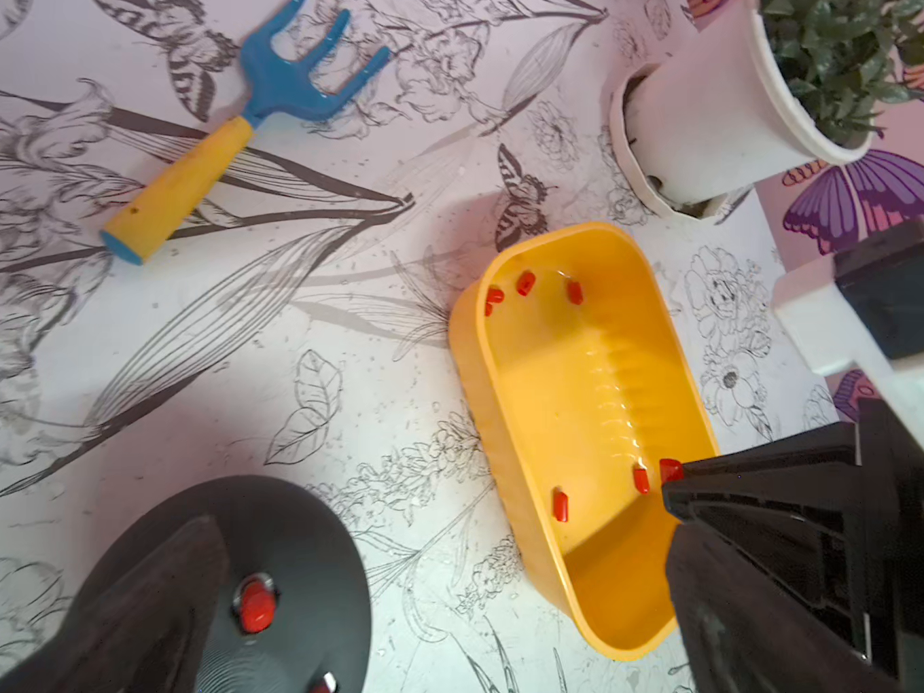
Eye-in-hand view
> Say how far the tool tip is from the yellow handle at 182,189.
24.2 centimetres
